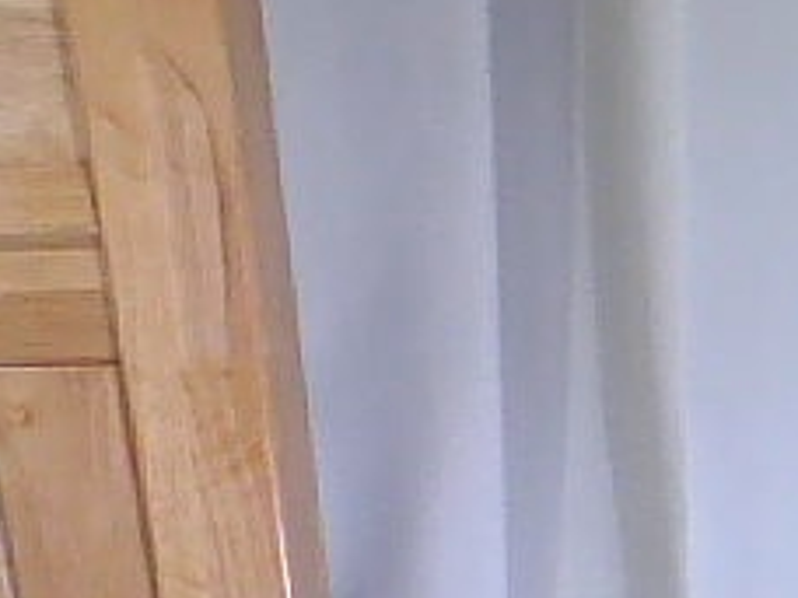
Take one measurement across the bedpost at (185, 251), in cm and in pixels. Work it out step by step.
True size: about 7.3 cm
Opposite edges: (109, 262), (286, 238)
Size in pixels = sqrt((286 - 109)^2 + (262 - 238)^2) = 179 px
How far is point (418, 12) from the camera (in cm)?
80.0
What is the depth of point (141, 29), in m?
0.658
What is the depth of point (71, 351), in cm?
72.1
